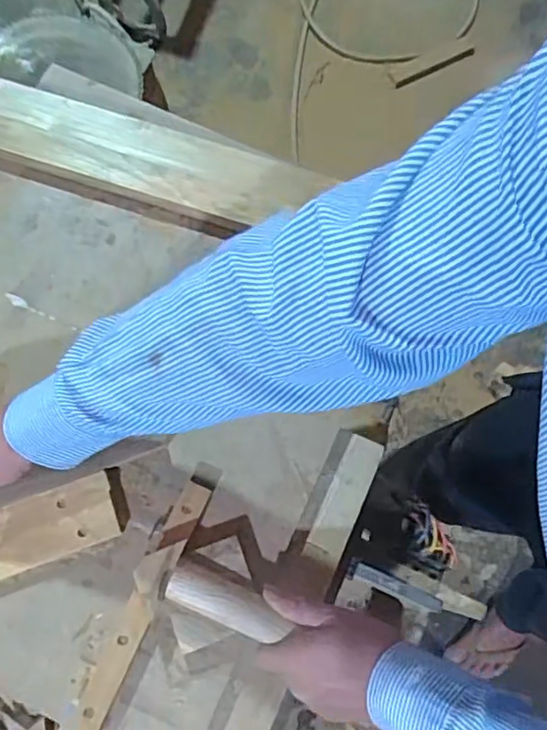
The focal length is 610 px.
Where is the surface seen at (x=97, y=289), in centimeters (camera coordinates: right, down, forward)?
(-19.2, -8.0, 65.7)

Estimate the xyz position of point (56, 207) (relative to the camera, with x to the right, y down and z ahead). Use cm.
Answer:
(-24.0, -17.2, 67.2)

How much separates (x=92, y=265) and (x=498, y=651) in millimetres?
1198

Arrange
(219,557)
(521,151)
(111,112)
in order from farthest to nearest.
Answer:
(111,112) > (219,557) > (521,151)

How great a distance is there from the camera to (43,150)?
0.676 metres

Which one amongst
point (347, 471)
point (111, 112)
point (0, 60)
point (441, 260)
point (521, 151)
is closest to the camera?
point (521, 151)

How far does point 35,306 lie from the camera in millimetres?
642

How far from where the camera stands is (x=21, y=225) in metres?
0.673

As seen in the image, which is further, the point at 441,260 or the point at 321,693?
the point at 321,693

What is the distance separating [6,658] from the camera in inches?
21.18

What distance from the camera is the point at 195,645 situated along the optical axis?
1.735ft

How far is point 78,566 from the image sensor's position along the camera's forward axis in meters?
0.565

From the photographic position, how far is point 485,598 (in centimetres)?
135.9

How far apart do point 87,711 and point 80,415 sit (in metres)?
0.271

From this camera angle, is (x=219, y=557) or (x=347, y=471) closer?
(x=219, y=557)

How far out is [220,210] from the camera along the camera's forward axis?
667 mm

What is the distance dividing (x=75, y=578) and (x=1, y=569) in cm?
6.7

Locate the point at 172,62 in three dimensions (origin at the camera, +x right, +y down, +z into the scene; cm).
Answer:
(-30.0, -88.9, 184.0)

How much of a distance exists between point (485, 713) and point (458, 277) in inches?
12.01

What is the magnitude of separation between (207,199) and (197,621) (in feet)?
1.418

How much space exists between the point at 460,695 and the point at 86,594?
13.31 inches

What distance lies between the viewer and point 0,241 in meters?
0.668

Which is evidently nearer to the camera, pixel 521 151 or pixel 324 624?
pixel 521 151
